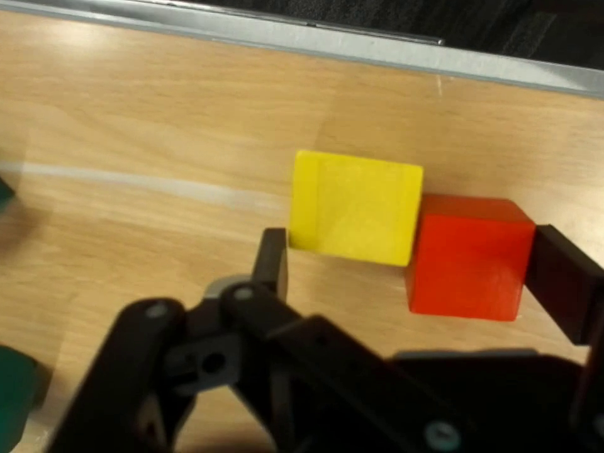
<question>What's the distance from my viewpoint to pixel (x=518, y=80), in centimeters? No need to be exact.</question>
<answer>Roughly 16 centimeters from the viewpoint.</answer>
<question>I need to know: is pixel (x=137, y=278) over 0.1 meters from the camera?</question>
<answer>yes</answer>
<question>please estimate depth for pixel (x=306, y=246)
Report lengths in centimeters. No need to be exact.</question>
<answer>Looks like 16 centimeters.</answer>
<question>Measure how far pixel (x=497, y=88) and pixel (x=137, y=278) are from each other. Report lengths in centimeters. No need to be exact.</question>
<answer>16 centimeters</answer>
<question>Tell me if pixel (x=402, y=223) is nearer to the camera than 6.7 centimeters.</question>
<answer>no</answer>
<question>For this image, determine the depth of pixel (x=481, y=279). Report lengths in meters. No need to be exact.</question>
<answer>Its depth is about 0.15 meters.</answer>
